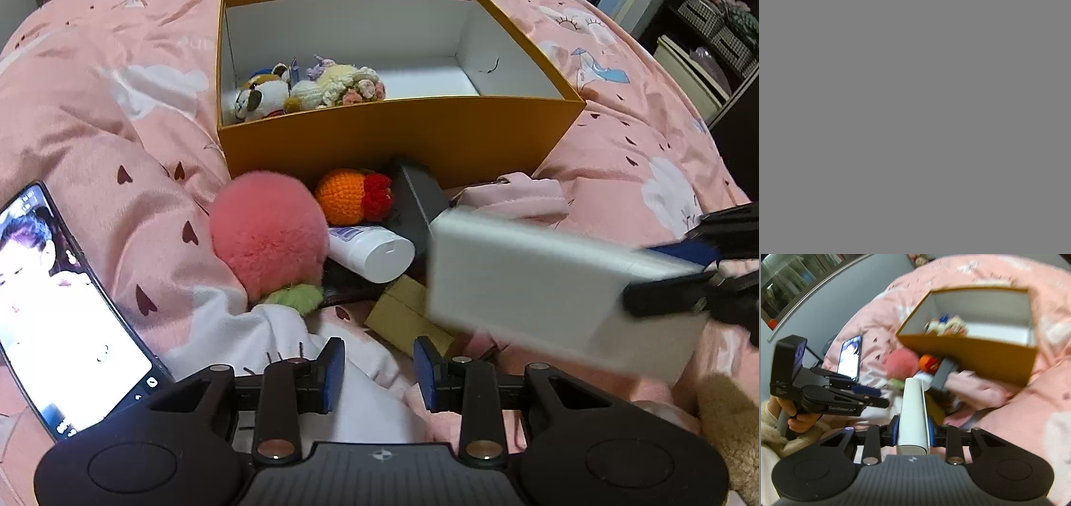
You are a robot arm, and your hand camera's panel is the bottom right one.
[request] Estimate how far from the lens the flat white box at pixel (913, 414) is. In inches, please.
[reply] 4.8 inches
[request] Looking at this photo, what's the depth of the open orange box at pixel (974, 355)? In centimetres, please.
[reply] 23.9 centimetres
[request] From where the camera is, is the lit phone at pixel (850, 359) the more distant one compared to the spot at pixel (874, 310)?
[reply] no
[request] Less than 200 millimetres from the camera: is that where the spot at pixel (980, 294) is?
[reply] no
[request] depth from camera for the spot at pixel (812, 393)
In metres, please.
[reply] 0.152 metres
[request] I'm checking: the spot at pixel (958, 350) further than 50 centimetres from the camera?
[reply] no
